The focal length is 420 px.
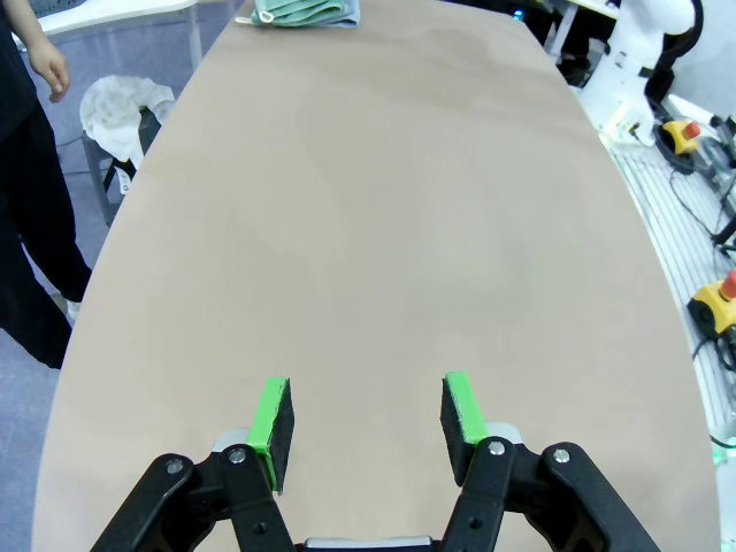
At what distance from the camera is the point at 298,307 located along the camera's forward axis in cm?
33.0

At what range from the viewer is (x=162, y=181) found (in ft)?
1.284

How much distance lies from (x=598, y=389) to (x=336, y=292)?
243 mm

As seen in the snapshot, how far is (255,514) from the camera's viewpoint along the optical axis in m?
0.079

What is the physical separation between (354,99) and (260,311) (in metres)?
0.314

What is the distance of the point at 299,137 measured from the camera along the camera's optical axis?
17.43 inches

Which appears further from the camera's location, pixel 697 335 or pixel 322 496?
pixel 697 335

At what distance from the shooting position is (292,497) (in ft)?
0.828

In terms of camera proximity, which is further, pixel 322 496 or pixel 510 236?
pixel 510 236

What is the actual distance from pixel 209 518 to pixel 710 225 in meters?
1.010

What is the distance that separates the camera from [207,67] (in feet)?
1.710

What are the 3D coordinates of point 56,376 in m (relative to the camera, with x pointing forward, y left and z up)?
(1.085, 1.023, -0.308)

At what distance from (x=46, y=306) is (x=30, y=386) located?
50.8 centimetres

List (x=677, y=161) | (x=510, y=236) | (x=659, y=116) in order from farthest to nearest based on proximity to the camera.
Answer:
(x=659, y=116), (x=677, y=161), (x=510, y=236)

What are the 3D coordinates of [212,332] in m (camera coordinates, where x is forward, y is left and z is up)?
(0.310, 0.121, -0.039)

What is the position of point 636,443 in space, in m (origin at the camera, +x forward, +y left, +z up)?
(0.290, -0.235, -0.139)

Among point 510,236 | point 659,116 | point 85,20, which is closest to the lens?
point 510,236

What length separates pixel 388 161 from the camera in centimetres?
43.4

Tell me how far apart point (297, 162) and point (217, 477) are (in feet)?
1.215

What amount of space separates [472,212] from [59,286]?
48.30 inches

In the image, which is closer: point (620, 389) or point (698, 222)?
point (620, 389)

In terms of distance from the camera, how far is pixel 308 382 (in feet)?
0.977

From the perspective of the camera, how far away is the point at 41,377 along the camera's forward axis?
107.2cm
